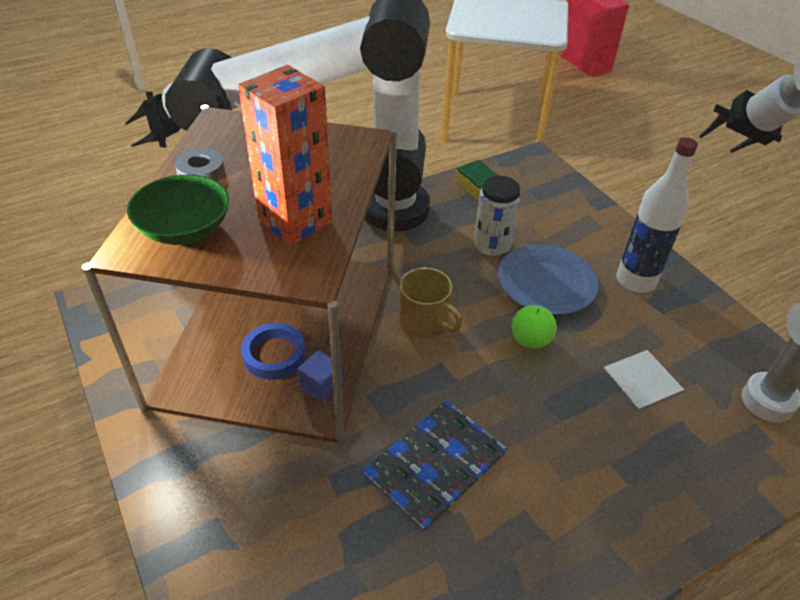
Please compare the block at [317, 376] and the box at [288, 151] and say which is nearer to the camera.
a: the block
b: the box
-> b
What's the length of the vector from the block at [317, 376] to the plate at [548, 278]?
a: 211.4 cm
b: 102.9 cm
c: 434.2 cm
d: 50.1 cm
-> d
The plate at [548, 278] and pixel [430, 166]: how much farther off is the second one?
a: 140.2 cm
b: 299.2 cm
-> a
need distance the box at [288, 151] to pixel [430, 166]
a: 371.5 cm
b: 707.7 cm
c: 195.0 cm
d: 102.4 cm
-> c
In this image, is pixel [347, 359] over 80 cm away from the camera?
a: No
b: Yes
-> b
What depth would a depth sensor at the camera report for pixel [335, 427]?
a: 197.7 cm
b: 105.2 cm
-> b
